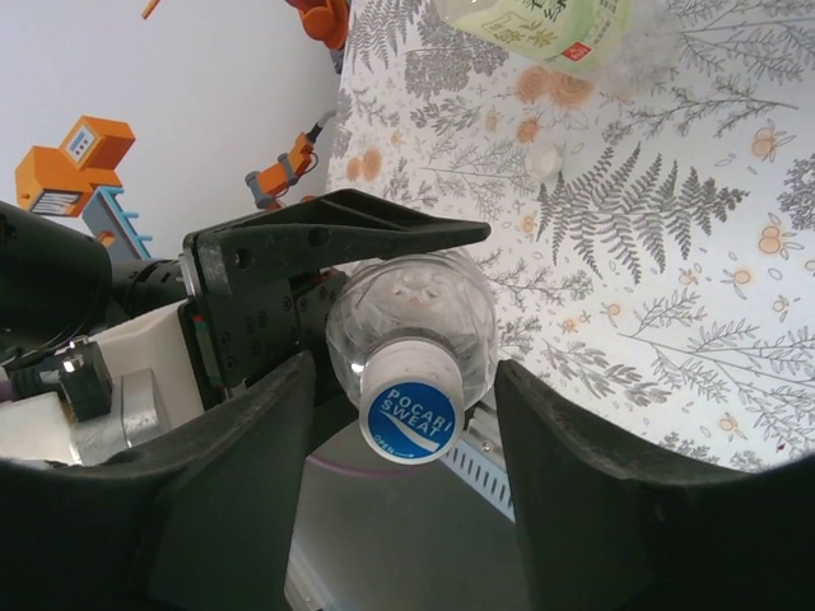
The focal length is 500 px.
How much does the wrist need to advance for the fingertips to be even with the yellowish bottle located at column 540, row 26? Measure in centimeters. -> approx. 20.1 cm
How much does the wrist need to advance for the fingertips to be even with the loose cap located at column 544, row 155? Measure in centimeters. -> approx. 28.9 cm
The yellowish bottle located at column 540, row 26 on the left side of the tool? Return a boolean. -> false
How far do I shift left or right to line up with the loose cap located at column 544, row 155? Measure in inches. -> right: 4.5 in
